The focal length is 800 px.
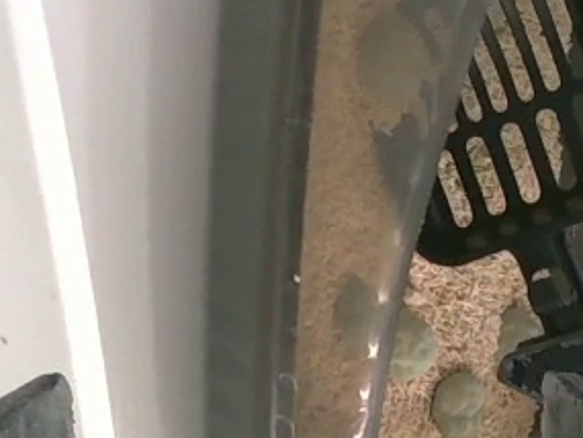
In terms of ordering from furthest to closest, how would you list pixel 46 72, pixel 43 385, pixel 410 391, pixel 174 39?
pixel 410 391 → pixel 174 39 → pixel 46 72 → pixel 43 385

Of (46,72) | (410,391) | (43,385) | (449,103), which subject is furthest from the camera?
(410,391)

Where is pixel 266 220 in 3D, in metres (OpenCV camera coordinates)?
(-0.008, 0.001, 0.255)

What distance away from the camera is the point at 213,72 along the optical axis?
297 millimetres

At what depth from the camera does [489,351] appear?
41.6 centimetres

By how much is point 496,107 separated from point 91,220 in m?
0.16

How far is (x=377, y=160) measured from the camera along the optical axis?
23.9 cm

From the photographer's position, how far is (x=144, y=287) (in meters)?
0.29

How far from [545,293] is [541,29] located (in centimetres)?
10.2

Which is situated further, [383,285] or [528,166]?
[528,166]

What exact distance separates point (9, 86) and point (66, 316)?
51 millimetres

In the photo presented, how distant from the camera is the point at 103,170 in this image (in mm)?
273

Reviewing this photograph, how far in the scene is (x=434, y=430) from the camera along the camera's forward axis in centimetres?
38.8

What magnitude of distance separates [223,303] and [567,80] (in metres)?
0.15

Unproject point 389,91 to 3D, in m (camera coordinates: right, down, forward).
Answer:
(0.029, -0.037, 0.235)

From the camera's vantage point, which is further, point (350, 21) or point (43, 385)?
point (350, 21)

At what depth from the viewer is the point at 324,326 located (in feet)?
0.83

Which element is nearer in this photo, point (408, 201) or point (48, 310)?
point (48, 310)

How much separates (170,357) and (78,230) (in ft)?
0.44

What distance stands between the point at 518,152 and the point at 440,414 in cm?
14.0

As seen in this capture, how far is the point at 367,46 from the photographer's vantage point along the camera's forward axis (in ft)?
0.78

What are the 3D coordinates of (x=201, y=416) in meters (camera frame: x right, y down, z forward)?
(-0.037, 0.081, 0.321)

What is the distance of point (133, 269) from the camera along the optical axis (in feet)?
0.94
